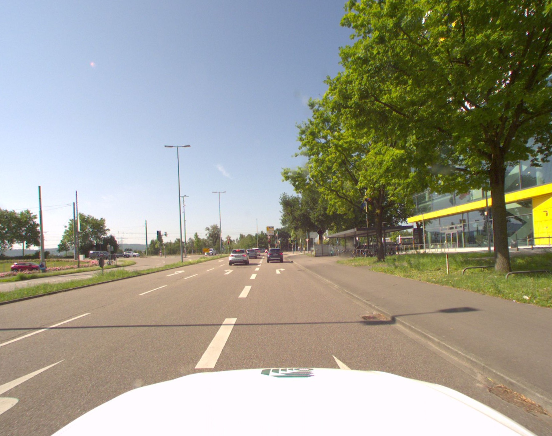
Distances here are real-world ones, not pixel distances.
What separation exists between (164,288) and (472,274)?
37.5 feet

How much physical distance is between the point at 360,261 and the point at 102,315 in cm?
2000

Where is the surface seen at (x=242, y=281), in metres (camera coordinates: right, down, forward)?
(-1.57, 3.01, 15.22)

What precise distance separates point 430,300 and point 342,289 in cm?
363

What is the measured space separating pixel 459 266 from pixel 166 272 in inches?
710

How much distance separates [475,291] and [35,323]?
1075 centimetres

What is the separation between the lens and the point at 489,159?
39.6 ft

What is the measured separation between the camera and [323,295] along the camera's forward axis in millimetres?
10113

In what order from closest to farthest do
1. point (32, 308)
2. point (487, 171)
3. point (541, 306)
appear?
point (541, 306) → point (32, 308) → point (487, 171)

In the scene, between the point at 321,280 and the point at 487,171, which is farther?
the point at 321,280

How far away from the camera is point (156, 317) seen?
287 inches

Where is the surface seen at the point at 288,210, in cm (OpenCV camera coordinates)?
(183, -90, 4453)

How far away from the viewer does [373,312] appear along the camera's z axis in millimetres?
7389

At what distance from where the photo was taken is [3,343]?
5.53 metres

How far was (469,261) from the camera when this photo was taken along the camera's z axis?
14.4 metres

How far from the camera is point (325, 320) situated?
21.6ft

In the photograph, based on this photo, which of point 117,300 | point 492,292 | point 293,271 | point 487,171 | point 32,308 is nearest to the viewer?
point 492,292

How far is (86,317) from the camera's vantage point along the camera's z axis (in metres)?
7.59

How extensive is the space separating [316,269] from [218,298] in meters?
12.0

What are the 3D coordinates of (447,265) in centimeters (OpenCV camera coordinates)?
(793, 217, 1451)

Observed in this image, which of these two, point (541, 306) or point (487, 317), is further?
point (541, 306)

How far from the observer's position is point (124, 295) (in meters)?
11.0

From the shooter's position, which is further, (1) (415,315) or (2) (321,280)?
(2) (321,280)
